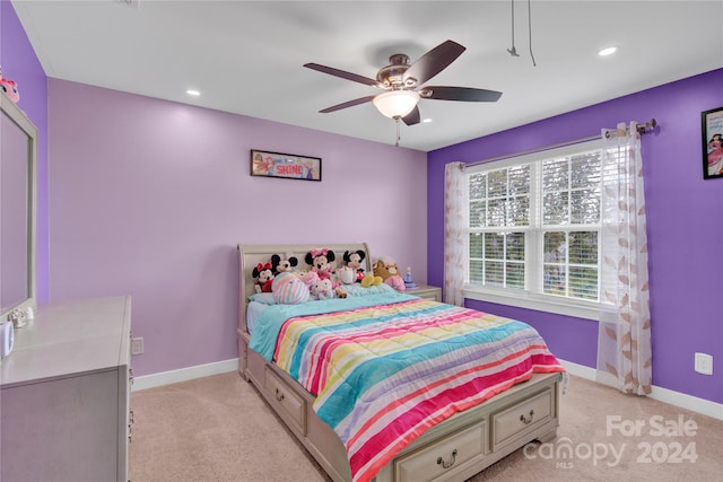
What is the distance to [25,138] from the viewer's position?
1673 mm

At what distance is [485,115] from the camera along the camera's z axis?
343 centimetres

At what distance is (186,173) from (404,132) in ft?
7.70

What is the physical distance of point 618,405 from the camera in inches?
106

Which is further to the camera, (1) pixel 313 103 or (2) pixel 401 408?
(1) pixel 313 103

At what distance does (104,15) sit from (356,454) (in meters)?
2.62

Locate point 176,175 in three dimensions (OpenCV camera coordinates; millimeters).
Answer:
(-1672, -593, 3145)

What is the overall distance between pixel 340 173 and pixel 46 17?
8.88 feet

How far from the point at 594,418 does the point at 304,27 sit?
327cm

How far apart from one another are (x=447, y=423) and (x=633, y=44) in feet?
8.29

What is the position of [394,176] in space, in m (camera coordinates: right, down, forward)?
(0.44, -0.86, 4.64)

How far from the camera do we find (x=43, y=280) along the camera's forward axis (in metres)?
2.45

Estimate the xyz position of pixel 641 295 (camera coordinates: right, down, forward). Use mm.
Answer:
(2279, 442, 2832)

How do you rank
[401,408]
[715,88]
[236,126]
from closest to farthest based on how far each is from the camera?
[401,408] → [715,88] → [236,126]

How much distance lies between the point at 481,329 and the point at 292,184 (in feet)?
8.08

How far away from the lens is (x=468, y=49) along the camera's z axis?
2.24m

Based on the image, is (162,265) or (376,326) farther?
(162,265)

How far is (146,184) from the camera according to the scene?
119 inches

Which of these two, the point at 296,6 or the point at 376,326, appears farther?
the point at 376,326

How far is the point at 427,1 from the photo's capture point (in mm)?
1782

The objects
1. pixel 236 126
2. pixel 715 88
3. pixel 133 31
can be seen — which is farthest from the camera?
pixel 236 126

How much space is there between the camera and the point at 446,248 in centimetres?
447

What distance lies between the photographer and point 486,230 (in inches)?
166
